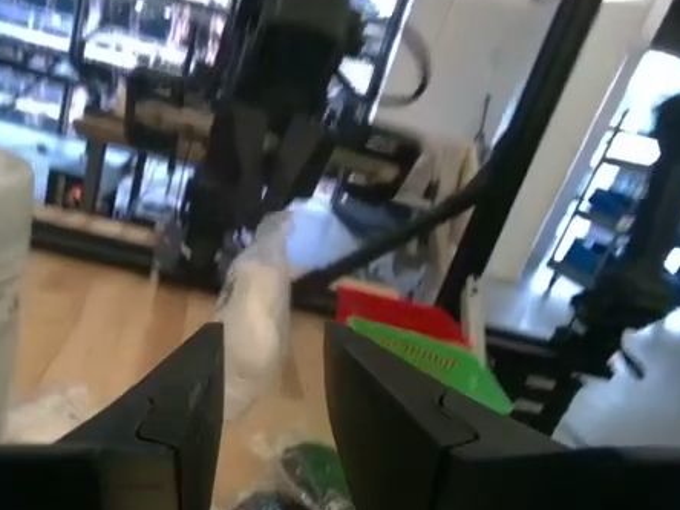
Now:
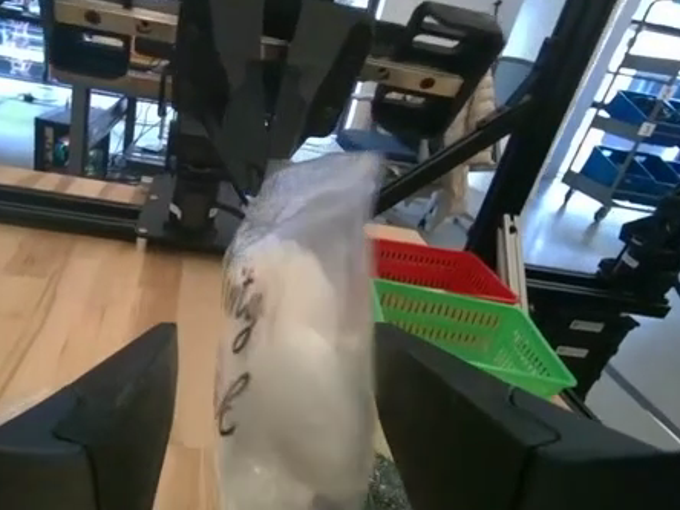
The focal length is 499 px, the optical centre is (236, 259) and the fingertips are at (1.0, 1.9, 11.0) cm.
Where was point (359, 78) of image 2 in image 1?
[327, 167]
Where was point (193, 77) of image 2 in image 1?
[218, 160]
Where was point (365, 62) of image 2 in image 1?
[330, 158]
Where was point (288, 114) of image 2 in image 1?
[278, 186]
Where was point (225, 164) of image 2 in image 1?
[234, 215]
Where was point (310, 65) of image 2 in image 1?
[292, 159]
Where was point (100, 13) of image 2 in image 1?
[163, 117]
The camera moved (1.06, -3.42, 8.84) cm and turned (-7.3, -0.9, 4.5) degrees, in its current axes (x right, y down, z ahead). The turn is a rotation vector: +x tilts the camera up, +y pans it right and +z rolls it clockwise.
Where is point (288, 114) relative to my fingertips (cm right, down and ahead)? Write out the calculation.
In image 1: (278, 186)
Lens distortion: small
Without the rotation = (278, 186) rotated by (7.3, 0.9, -4.5) degrees = (279, 116)
Disparity in x = 279 - 288 = -9 px, too small to triangulate
Depth by eye ≈ 17.3 cm
Right of the camera = (x - centre x) × depth / focal length = (288 - 236) × 17.3 / 499 = 1.8 cm
Down from the camera = (y - centre y) × depth / focal length = (114 - 259) × 17.3 / 499 = -5.0 cm
From the fingertips = (right, down, depth) - fingertips = (1.8, -5.0, 17.3) - (1.0, 1.9, 11.0) = (0.8, -6.9, 6.3) cm
Between the fingers? no
